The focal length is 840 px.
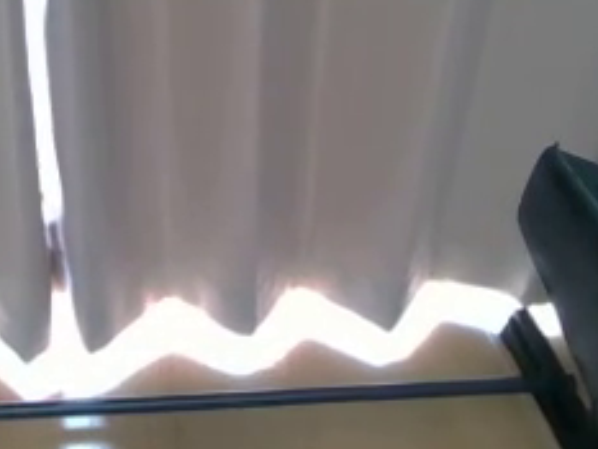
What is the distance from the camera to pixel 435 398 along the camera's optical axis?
3.433 ft

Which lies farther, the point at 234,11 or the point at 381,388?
the point at 381,388

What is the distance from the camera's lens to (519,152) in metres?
1.017

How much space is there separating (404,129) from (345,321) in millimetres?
281

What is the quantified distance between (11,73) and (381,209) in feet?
1.488

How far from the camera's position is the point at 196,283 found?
102.5 cm

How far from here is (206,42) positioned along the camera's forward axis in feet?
2.716

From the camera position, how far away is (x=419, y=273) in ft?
3.579

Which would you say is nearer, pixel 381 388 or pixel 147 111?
pixel 147 111

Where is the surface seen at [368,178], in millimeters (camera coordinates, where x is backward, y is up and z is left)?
(-980, 53, -74)

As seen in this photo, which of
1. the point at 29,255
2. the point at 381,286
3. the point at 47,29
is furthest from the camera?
the point at 381,286

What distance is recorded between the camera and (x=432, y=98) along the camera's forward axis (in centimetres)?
91.6

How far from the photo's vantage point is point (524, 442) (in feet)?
3.324

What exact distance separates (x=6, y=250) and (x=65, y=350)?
0.533 ft

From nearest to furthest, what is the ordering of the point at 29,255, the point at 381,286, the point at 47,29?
the point at 47,29, the point at 29,255, the point at 381,286

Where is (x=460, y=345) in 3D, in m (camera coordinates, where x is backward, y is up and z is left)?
(-1.123, -0.153, -0.199)

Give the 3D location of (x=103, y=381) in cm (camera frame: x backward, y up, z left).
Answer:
(-99.7, -18.9, 23.7)

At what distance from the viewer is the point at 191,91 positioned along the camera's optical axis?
86.2cm

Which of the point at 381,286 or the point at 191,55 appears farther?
the point at 381,286

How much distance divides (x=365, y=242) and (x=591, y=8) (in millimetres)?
346

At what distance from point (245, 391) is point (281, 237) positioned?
0.620 feet

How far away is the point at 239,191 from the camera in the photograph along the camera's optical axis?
93.3 cm

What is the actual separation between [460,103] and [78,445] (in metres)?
0.568
